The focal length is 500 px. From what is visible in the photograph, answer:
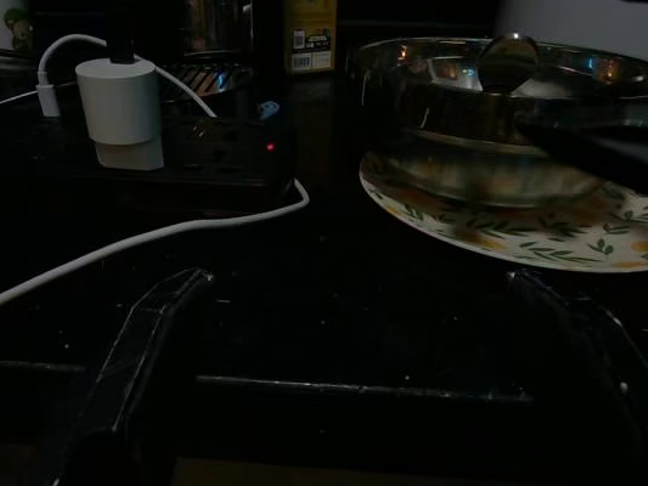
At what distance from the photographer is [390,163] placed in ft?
0.900

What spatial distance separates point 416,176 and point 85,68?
0.553 feet

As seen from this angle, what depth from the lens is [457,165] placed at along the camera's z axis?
242 millimetres

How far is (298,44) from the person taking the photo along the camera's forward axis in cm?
53.8

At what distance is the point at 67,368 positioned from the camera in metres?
0.157

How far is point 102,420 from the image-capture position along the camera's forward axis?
2.56 inches

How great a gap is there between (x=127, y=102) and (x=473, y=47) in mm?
220

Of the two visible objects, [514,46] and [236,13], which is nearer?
[514,46]

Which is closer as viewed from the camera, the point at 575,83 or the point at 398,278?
the point at 398,278

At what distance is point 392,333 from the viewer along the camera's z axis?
178mm

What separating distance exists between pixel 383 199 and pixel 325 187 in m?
0.043

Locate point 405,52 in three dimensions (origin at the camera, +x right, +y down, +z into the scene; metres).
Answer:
(0.053, -0.123, 0.317)

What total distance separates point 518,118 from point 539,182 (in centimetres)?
4.5

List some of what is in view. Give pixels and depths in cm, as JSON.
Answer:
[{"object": "floral-patterned plate", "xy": [564, 226], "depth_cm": 24.3}]

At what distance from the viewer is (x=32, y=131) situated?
0.281m

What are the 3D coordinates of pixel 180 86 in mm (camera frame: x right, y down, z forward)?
(-91, -99, 311)

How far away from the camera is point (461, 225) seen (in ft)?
0.783

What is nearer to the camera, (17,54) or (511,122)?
(511,122)
